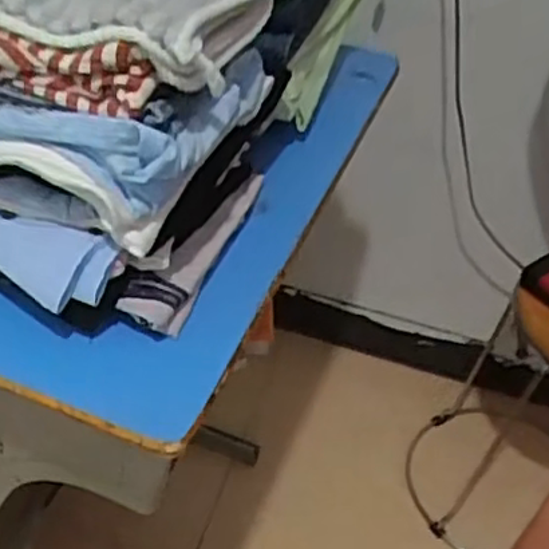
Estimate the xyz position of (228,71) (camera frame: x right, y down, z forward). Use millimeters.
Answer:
(-35, -137, 574)

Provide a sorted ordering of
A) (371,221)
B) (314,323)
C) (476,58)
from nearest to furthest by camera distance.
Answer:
(476,58), (371,221), (314,323)

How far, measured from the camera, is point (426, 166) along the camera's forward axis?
4.717 ft

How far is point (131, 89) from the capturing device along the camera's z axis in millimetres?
496

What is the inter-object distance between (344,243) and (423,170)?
0.19 meters

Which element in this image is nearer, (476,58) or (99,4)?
(99,4)

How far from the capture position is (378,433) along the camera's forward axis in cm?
161.9

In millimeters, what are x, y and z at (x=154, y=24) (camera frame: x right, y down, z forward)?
(-72, -143, 480)

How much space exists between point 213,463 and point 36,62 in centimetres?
104.2

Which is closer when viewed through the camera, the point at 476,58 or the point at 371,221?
the point at 476,58

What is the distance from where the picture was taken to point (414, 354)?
169.6 centimetres

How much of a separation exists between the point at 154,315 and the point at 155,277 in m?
0.03

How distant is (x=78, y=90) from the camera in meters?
0.50

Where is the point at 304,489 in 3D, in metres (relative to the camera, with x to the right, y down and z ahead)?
(0.060, 0.420, 1.516)

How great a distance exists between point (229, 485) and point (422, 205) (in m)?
0.62

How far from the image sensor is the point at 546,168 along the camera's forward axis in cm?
138.9

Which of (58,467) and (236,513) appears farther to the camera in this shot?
(236,513)

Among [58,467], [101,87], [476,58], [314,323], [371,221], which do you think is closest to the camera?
[101,87]

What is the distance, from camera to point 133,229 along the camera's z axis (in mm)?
515

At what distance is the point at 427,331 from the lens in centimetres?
166.7

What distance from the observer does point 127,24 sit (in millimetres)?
475

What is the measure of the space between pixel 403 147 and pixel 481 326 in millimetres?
440

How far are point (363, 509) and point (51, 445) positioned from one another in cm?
96.9
